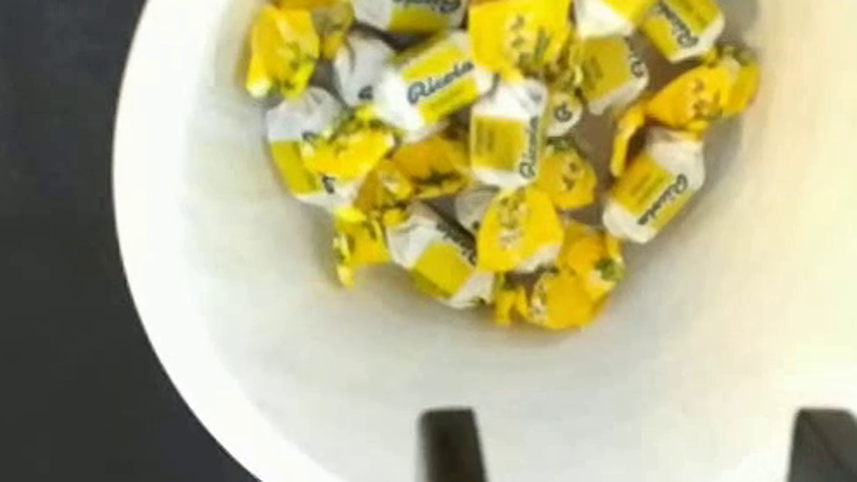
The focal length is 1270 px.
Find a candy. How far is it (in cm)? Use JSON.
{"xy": [429, 85], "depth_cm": 24.9}
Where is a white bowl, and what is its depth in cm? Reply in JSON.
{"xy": [790, 301], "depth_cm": 26.7}
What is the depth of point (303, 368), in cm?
25.6
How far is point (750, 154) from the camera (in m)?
0.28
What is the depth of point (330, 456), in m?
0.24
